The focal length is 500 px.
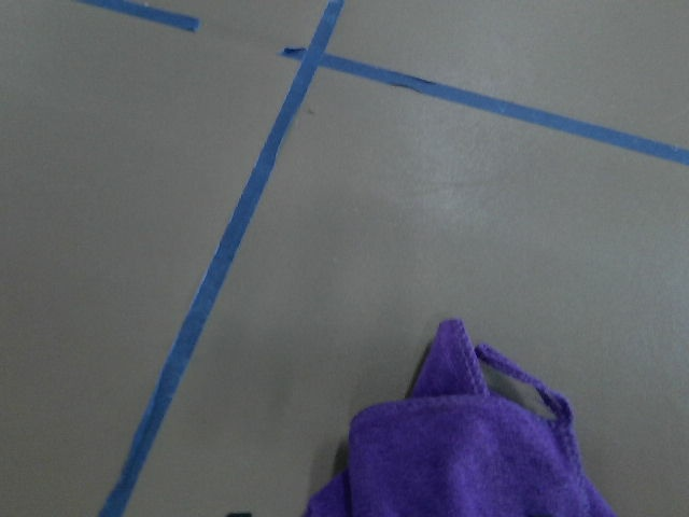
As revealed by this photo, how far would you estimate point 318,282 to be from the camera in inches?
9.44

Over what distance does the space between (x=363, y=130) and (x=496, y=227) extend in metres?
0.088

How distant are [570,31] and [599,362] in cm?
20.1

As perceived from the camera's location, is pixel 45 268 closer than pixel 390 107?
Yes

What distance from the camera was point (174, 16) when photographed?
29.5 centimetres

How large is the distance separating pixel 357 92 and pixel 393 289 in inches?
4.61

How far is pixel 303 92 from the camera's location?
10.98 inches

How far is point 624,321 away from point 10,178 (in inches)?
12.34

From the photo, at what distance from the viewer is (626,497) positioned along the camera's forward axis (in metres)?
0.211

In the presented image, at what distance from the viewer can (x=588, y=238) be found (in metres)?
0.254

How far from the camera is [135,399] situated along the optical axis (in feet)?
0.713

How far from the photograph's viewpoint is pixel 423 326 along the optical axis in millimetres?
234

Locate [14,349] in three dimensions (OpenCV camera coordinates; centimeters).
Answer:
(-14.9, 4.2, 22.3)

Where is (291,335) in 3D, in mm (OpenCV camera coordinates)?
(-25, 36, 230)

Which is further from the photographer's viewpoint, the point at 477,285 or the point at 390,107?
the point at 390,107

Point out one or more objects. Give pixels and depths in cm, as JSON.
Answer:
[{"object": "bunched purple cloth", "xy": [474, 453], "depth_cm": 18.3}]

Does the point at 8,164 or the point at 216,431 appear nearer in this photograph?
the point at 216,431

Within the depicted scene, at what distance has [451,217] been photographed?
255 mm
